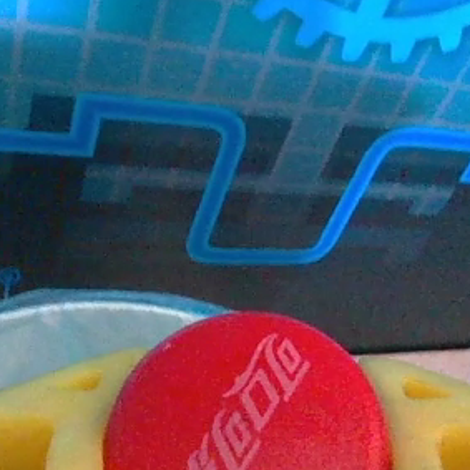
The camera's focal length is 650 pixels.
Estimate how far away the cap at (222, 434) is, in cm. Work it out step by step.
Physical size ≈ 3.0 cm
Endpoints: (107, 434), (387, 434)
Apparent size = 387 − 107 = 280 px
Depth = focal length × physical size ÷ apparent size = 650 × 3.0 ÷ 280 = 7.0 cm
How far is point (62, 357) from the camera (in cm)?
27.6
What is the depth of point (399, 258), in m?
0.591
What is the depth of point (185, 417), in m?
0.070
